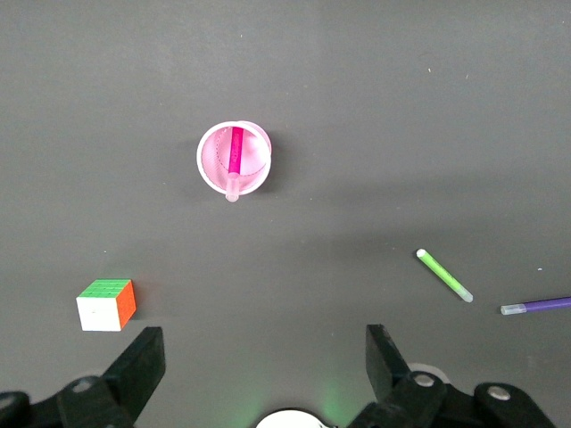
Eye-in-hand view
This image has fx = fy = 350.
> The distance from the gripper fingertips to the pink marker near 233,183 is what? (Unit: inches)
approx 11.3 in
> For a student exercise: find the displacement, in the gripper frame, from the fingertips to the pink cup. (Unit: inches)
3.7 in left, 4.8 in up and 12.9 in forward in the gripper frame.
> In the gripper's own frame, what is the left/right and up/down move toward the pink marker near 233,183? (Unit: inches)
In the gripper's own frame, pointing the fingers straight at the pink marker near 233,183 calls for a shift of 2.3 in left and 3.2 in up.
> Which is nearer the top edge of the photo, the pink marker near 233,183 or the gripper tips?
The pink marker near 233,183 is closer to the top edge than the gripper tips.
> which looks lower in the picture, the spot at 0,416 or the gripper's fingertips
The spot at 0,416 is lower in the picture.
